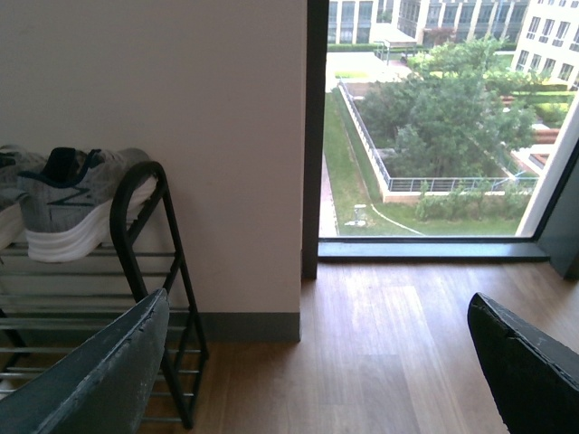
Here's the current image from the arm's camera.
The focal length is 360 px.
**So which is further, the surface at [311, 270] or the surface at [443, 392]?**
the surface at [311, 270]

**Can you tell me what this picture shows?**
It shows a room corner with grey sneakers on a dark metal rack at the left, a pale wall, and a large window looking out on a green courtyard with trees and buildings, with two dark gripper fingers at the lower edges.

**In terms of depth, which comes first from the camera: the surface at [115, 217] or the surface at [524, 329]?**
the surface at [524, 329]

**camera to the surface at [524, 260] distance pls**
118.0 cm

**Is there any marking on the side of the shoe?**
Yes, there is a dark letter-like logo on its grey side.

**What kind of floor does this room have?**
The floor looks like brown wood planks.

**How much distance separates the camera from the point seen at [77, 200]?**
43.7 cm

